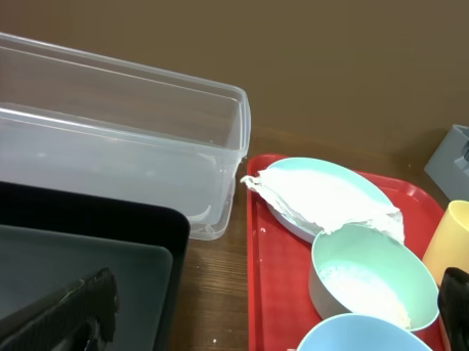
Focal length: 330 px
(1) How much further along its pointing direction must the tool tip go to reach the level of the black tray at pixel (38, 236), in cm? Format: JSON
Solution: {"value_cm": 15.6}
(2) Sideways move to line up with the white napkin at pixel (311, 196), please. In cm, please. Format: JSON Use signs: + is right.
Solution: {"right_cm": 4.1}
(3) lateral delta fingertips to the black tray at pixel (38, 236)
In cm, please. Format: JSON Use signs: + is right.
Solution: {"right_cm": -20.9}
